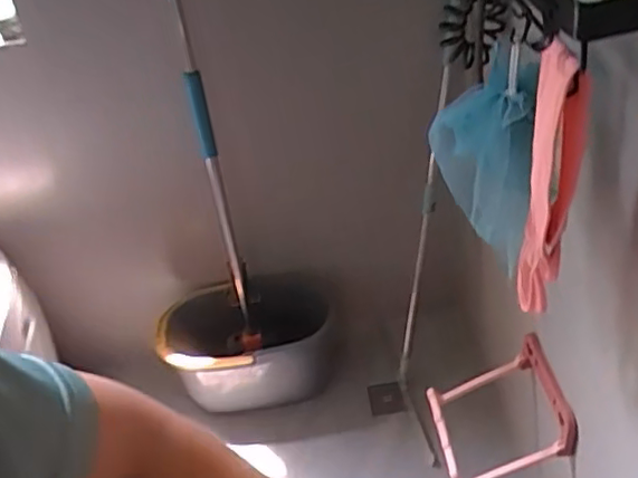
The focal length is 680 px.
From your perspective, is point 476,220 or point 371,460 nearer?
point 476,220

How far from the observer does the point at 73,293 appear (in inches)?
66.79

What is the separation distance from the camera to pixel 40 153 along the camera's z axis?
61.44 inches

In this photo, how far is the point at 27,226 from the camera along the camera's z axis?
162.7 cm

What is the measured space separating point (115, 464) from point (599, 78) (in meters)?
0.617

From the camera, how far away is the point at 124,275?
5.583 feet

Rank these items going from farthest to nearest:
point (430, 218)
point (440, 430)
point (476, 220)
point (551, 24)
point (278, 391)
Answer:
point (278, 391), point (430, 218), point (440, 430), point (476, 220), point (551, 24)

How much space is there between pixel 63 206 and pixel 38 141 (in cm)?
16.3

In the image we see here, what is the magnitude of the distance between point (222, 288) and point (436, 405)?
0.624 meters

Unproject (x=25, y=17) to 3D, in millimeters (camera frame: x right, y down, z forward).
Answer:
(-564, -427, 1344)

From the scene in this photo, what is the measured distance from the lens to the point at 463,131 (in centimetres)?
85.1

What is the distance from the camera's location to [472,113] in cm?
84.6

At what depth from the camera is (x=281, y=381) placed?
64.75 inches

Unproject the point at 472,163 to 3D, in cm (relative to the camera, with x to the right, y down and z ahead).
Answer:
(19.5, -9.6, 85.7)

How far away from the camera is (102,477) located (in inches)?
15.30

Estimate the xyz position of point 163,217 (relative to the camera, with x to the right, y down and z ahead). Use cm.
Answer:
(-36.4, -5.1, 162.2)

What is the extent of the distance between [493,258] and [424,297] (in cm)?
22.2

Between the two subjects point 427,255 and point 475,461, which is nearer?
point 475,461

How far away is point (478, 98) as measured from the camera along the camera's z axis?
2.761 ft

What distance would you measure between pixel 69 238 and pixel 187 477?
1.380 metres

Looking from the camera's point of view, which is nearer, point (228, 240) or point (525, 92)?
point (525, 92)

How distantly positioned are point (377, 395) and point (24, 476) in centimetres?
144.9

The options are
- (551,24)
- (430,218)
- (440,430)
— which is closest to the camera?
(551,24)
